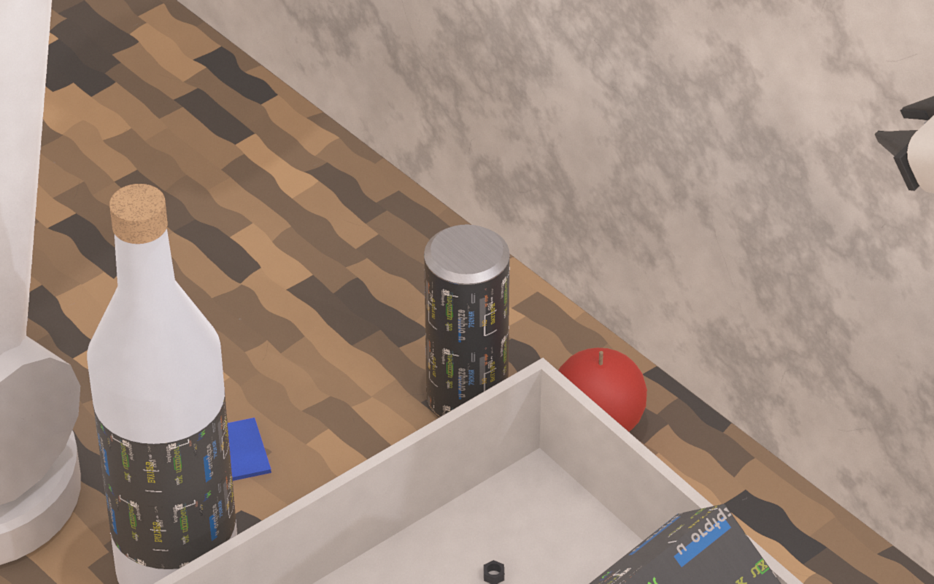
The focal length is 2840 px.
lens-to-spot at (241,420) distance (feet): 6.0
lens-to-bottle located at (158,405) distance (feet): 5.2
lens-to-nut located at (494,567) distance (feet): 5.7
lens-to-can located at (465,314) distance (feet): 5.8
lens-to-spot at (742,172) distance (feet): 6.7
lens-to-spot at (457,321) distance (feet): 5.8
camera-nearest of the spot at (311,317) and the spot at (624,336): spot at (311,317)
